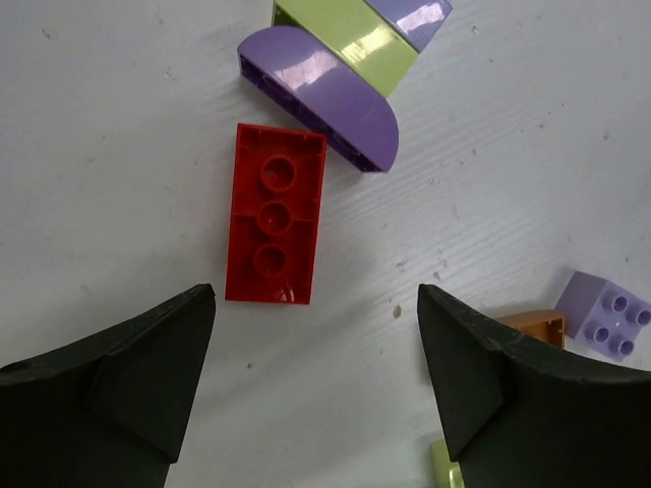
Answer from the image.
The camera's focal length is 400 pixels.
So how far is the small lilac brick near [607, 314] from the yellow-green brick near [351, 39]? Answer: around 6.5 in
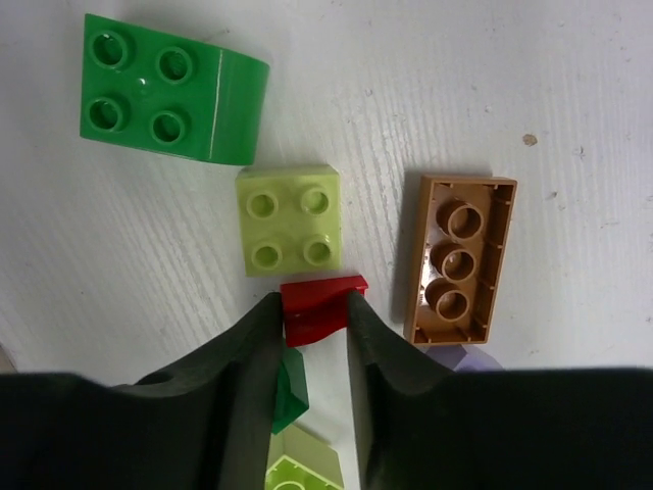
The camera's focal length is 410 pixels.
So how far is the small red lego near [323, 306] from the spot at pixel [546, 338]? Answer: around 4.1 in
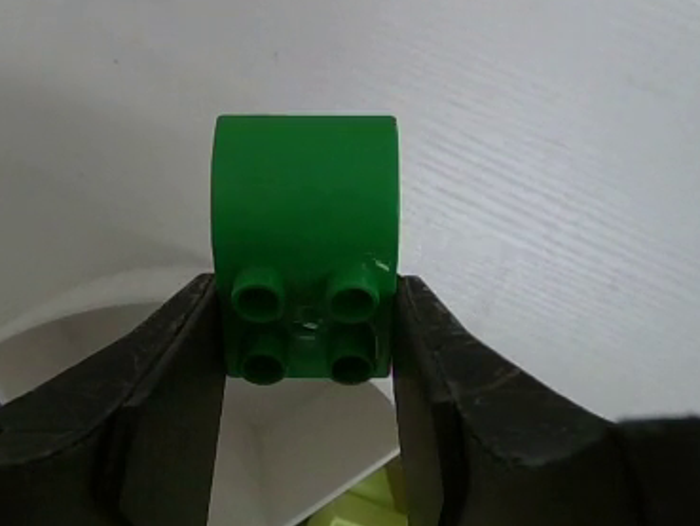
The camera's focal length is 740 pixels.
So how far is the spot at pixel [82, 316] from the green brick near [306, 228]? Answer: around 3.0 in
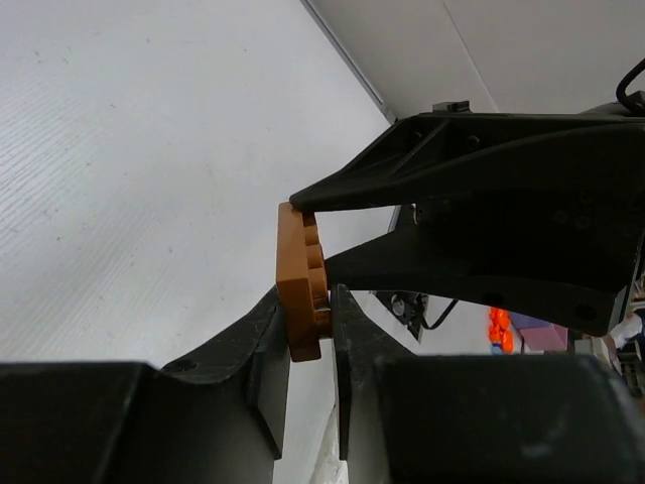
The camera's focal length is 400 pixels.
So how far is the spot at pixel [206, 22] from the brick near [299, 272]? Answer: around 16.6 in
